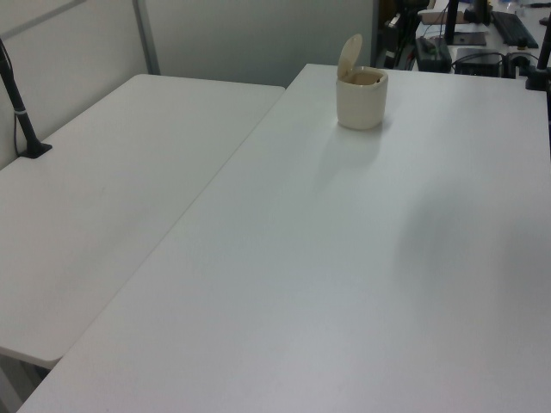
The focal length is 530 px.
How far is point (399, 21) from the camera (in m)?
0.989
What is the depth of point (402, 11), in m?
0.980
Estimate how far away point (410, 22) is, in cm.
100.0
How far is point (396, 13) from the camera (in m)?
0.988
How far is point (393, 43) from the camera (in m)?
1.004
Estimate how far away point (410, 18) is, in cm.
99.9
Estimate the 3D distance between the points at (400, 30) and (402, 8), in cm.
4.5
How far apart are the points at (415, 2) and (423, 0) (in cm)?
1.5
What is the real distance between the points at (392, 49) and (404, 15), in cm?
6.8
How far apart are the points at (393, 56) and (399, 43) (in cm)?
2.9
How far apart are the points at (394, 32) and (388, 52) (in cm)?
6.7
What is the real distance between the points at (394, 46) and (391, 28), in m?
0.041
